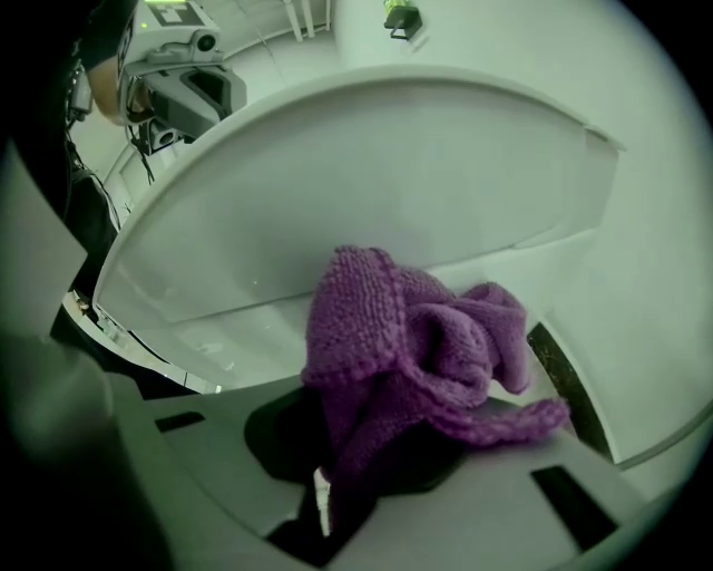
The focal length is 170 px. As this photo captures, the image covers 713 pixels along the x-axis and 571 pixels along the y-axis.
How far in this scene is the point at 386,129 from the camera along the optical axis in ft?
0.174

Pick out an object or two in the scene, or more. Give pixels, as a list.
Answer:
- cloth (413, 347)

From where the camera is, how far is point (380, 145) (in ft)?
0.183
